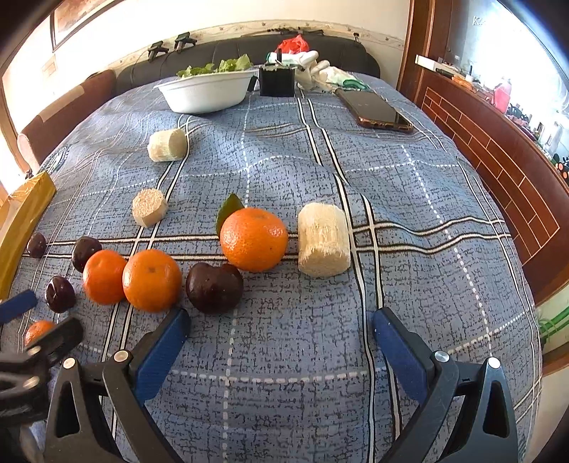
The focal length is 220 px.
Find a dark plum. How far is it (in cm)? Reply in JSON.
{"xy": [214, 288], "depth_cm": 10.0}
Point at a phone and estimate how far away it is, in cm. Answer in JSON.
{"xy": [377, 108], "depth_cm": 24.1}
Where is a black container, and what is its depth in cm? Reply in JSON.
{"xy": [277, 81], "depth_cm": 26.3}
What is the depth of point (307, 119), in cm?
23.6
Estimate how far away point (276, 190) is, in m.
0.162
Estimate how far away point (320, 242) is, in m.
0.107
